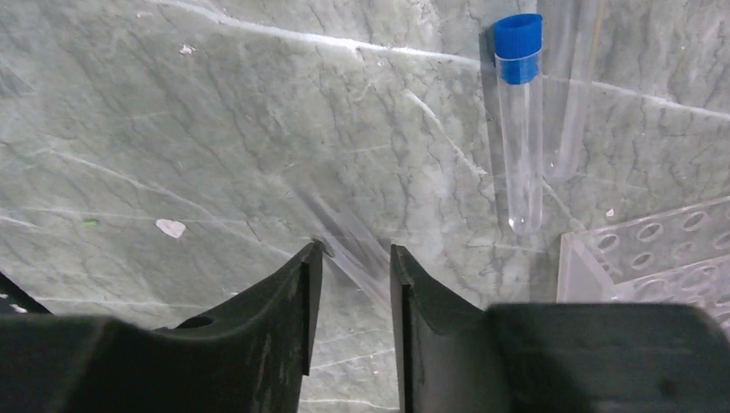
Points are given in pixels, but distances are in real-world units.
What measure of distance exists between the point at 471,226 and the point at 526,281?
53 mm

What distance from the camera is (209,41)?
10.6cm

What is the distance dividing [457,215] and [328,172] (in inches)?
2.22

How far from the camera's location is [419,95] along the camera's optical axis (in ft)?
0.398

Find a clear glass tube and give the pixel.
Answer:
(339,228)

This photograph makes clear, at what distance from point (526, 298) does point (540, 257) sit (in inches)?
1.18

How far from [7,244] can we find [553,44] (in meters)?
0.205

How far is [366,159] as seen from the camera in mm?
135

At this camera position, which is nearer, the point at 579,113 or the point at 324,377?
the point at 579,113

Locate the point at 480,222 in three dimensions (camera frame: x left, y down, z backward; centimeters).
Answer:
(-4.9, 0.7, -15.8)

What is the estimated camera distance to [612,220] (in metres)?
0.164

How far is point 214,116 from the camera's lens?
0.120 m

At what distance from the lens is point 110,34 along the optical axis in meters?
0.103

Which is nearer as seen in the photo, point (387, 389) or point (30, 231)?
point (30, 231)

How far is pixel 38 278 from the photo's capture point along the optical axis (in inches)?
6.11

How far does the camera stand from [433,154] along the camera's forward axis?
136 millimetres

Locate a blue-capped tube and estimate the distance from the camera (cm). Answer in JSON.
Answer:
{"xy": [522, 129], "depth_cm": 13.2}

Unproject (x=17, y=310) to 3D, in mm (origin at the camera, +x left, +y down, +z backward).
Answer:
(151, 45, -165)

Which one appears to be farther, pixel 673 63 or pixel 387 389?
pixel 387 389
